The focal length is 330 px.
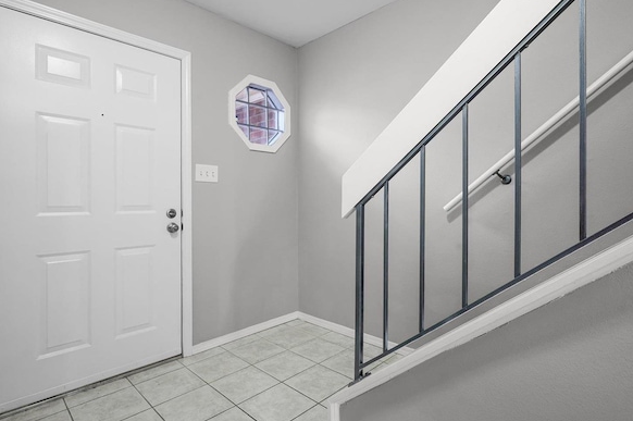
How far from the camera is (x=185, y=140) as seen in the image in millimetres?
2290

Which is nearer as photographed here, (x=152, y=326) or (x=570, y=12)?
(x=570, y=12)

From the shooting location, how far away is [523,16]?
2.27 feet

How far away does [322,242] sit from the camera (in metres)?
2.84

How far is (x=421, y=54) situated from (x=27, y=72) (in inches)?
89.3

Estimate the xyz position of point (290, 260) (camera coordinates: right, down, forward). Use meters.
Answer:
(-0.23, 0.46, 3.01)

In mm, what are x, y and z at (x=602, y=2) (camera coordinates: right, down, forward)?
(1367, -993, 1576)

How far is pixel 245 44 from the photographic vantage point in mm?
2653

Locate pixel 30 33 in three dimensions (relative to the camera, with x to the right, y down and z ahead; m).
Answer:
(-1.48, -0.92, 1.74)

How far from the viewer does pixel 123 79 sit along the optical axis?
2.04 metres

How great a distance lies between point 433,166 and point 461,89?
1.42 m

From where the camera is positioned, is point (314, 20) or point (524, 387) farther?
point (314, 20)

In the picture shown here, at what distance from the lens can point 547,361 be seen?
611 mm

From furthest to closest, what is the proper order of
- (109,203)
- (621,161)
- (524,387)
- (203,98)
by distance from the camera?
(203,98)
(109,203)
(621,161)
(524,387)

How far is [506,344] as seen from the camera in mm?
677

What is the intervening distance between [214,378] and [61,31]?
215 centimetres

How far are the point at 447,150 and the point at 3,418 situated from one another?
2810 mm

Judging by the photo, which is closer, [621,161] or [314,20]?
[621,161]

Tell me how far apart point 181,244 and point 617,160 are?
8.20 ft

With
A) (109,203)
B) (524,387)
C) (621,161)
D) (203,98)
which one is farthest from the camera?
(203,98)

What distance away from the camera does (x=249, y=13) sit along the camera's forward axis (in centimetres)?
248

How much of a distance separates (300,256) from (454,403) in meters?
2.32

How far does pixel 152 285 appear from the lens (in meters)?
2.16
